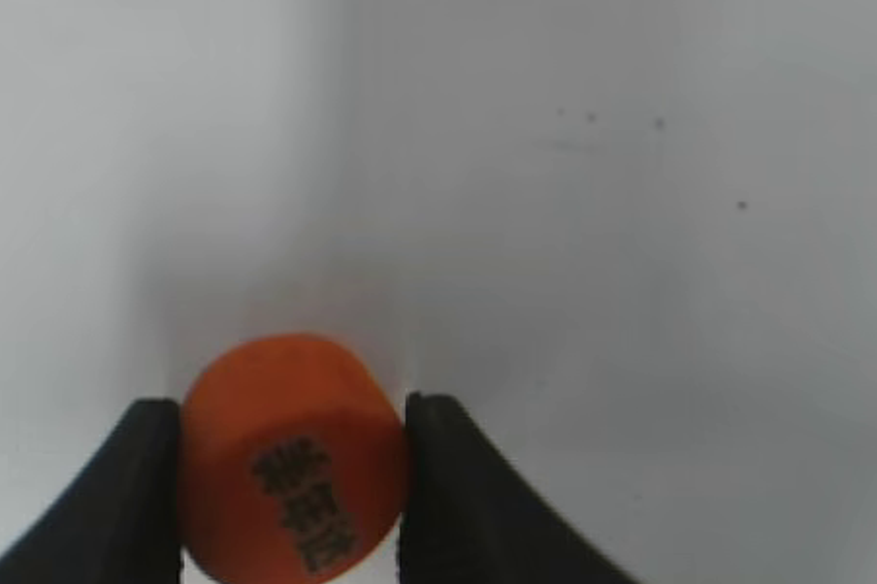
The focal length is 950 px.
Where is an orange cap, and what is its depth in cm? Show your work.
Pixel: (293, 454)
Edges: (181, 463), (406, 463)
Size in pixels = 406 − 181 = 225 px
Real size ≈ 2.6 cm
Depth = focal length × real size / size in pixels = 950 × 2.6 / 225 = 11.0 cm
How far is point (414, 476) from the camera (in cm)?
10.7
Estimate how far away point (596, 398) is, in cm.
12.7
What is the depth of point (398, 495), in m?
0.110
